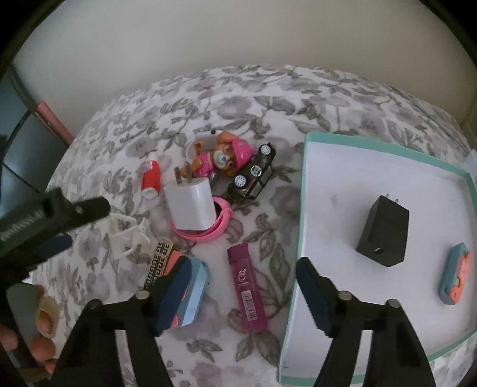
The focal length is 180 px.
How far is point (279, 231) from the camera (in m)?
0.167
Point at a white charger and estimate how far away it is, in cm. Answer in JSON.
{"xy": [189, 199], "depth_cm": 15.0}
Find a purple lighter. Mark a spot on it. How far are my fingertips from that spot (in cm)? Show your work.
Where the fingertips would meet: at (243, 260), depth ≈ 12.9 cm
Purple lighter: at (254, 317), depth ≈ 13.0 cm
Ahead = object depth − fingertip depth = 13.0 − 12.9 = 0.1 cm
Right of the fingertips ≈ 0.9 cm
Down from the fingertips ≈ 5.1 cm
Straight-line distance = √(ahead² + right² + down²) = √(0.1² + 0.9² + 5.1²) = 5.2 cm
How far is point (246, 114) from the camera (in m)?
0.241
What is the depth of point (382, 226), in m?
0.117
